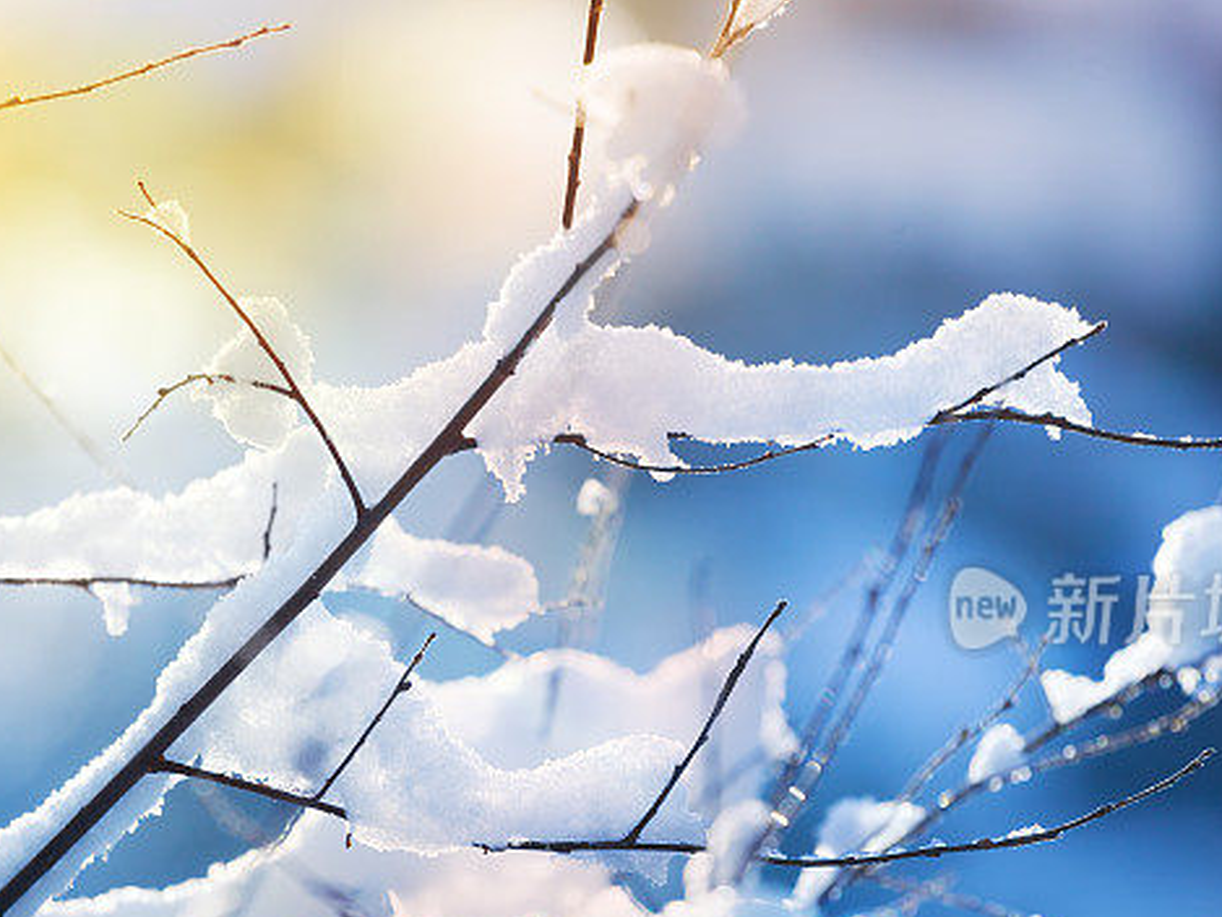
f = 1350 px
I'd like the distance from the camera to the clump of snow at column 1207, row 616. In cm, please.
26.0 centimeters
